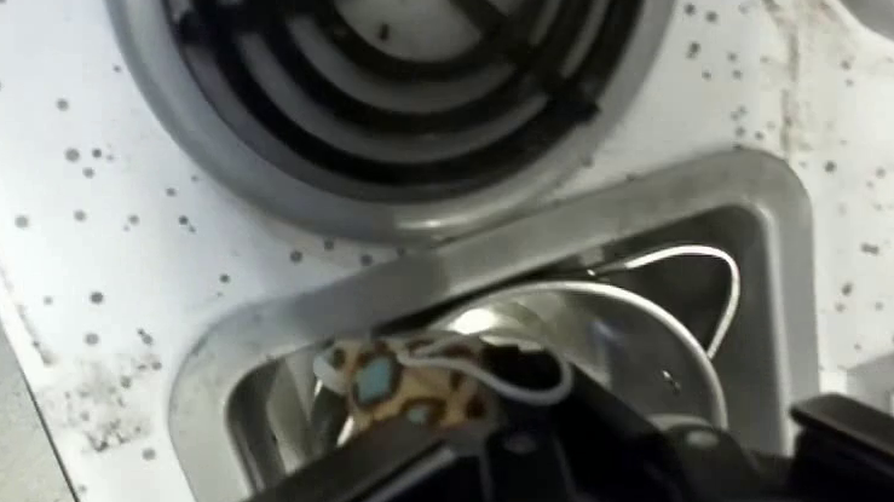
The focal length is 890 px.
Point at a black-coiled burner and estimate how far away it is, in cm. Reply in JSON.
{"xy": [555, 40], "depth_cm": 20.1}
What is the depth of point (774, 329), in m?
0.251
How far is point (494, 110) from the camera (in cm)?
20.3
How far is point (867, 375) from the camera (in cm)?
27.0
